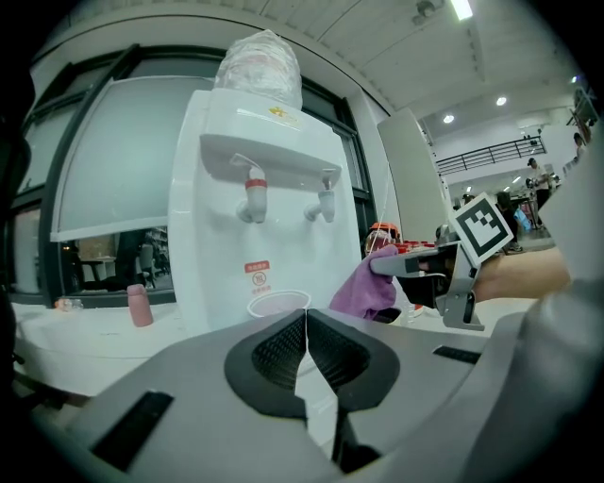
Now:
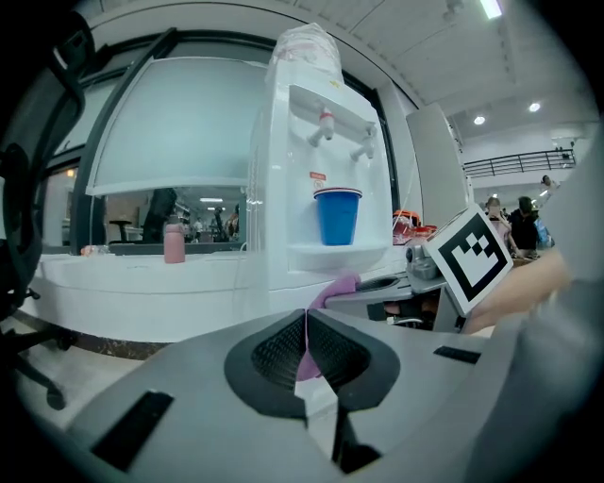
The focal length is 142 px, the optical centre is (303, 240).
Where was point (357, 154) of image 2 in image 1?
[313, 212]
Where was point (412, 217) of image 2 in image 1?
[391, 229]
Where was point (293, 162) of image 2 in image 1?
[220, 258]
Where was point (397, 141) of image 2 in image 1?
[370, 151]
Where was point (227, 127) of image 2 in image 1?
hidden
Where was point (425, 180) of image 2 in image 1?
[400, 190]
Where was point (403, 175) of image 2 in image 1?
[378, 187]
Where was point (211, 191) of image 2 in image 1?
hidden
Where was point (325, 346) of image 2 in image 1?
on the gripper
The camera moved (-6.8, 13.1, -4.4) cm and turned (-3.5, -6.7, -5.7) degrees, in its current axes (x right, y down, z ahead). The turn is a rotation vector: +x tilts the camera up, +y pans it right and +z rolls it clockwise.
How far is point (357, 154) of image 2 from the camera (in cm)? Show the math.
Same point in image 1: (313, 212)
Lens distortion: too large to triangulate
Depth by eye ≈ 27.3 cm
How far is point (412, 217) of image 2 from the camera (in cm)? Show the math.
Same point in image 1: (391, 229)
Lens distortion: too large to triangulate
Depth by eye ≈ 110.7 cm
